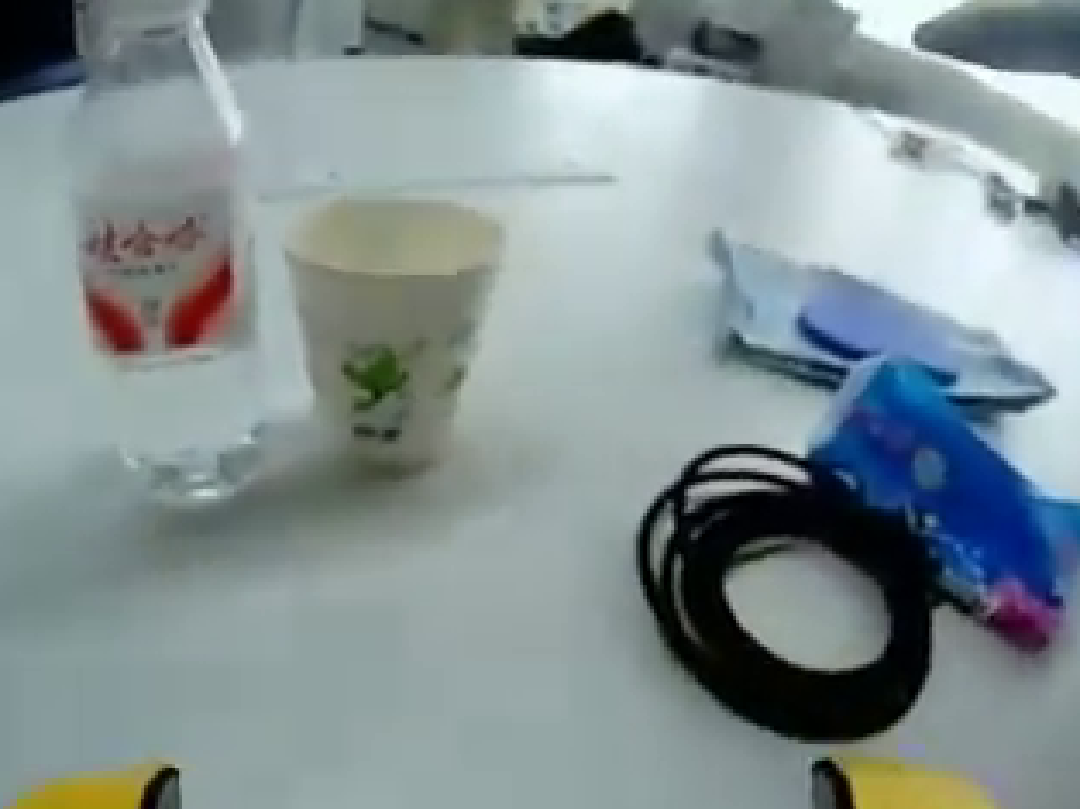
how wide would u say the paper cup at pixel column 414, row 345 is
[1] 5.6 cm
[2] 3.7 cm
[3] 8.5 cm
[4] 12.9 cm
1
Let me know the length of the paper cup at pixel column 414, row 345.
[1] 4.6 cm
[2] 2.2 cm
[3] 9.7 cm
3
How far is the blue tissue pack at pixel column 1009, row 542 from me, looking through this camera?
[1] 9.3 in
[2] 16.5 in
1
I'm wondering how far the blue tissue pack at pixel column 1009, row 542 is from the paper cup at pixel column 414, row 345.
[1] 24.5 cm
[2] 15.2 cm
1
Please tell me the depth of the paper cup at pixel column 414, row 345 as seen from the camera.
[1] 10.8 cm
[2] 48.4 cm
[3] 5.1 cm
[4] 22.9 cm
4
